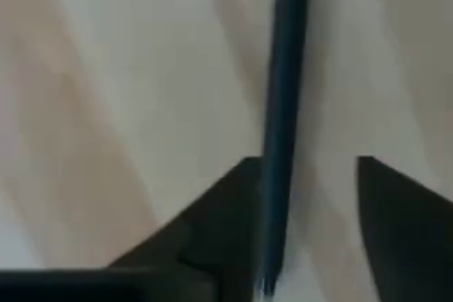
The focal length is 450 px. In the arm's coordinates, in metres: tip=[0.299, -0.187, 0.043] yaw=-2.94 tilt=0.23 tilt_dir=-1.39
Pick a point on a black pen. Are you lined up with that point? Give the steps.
Black pen: at (288, 24)
Going straight down, the gripper lands at: (300, 143)
Offset right in the image ≈ -0.004 m
Offset up in the image ≈ 0.036 m
Image right, in the arm's axes = (cos(yaw), sin(yaw)) = (cos(-2.94), sin(-2.94)) = (-0.980, -0.200)
Image up, in the arm's axes = (-sin(yaw), cos(yaw)) = (0.200, -0.980)
Move = offset right · image right + offset up · image up = -0.004 · (-0.980, -0.200) + 0.036 · (0.200, -0.980) = (0.011, -0.034) m
New position = tip + move = (0.299, -0.187) + (0.011, -0.034) = (0.310, -0.221) m
Distance to move = √(0.011² + (-0.034)²) = 0.036 m
Lined up (within 0.02 m)? 0.036 ≥ 0.02, so no
